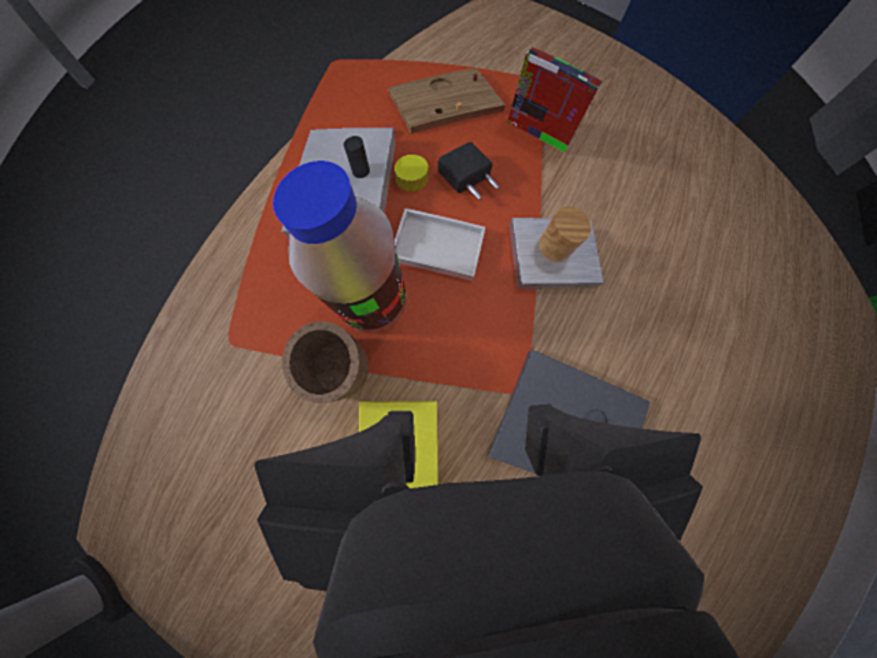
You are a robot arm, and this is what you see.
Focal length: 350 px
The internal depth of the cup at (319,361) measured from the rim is 0.044 meters.
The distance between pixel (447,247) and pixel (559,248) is 0.086 meters.
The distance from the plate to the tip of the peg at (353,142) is 0.036 meters.
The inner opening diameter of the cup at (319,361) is 0.039 meters.
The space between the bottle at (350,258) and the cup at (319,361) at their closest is 0.006 meters.
